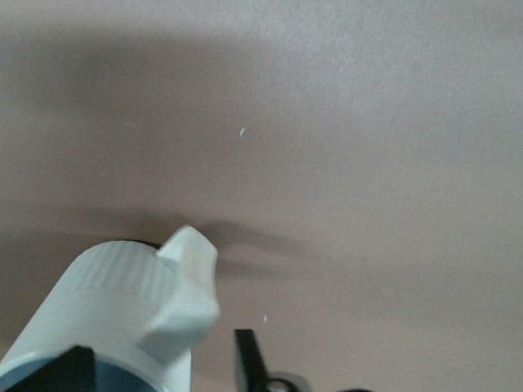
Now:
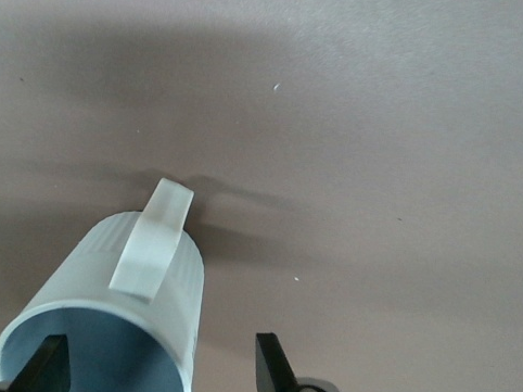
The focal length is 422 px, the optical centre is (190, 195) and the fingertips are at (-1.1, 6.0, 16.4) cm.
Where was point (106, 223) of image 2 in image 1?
[93, 253]
